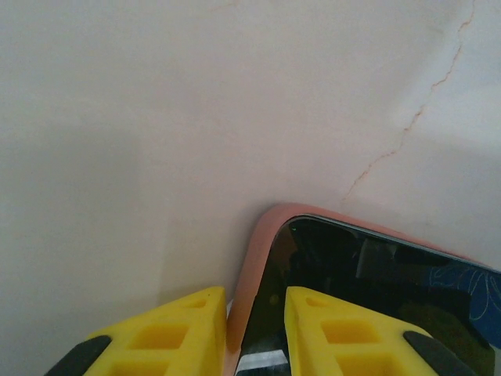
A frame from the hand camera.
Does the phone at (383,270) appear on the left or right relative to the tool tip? right
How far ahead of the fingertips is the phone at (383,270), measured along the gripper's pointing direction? 27 mm
